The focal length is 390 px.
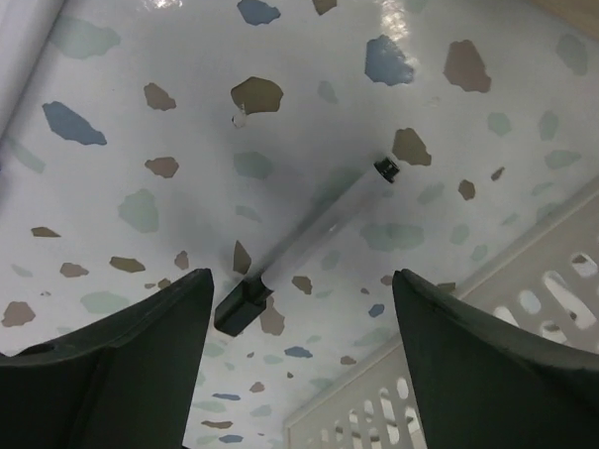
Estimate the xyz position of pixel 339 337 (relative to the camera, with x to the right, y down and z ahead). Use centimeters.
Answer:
(2.1, 5.9, 20.3)

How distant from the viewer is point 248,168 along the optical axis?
14.0cm

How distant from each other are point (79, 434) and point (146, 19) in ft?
0.34

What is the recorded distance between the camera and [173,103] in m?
0.12

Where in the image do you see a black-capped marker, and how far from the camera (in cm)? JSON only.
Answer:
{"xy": [312, 233], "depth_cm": 15.9}

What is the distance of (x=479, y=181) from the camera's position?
151 mm

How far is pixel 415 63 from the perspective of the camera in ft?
0.40

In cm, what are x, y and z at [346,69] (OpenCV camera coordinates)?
(1.5, -4.8, 12.2)

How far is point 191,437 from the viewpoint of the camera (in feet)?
0.84

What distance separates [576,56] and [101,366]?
15.8 cm

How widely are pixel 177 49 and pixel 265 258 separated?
0.283 ft

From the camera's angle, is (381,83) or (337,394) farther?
(337,394)

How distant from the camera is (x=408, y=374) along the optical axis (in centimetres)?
19.4

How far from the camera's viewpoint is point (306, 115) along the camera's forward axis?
5.12 inches

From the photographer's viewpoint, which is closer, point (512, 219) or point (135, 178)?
point (135, 178)

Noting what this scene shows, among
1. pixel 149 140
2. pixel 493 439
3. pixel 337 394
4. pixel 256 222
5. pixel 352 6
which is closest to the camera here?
pixel 493 439

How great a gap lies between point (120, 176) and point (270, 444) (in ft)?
0.72

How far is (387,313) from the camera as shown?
195mm
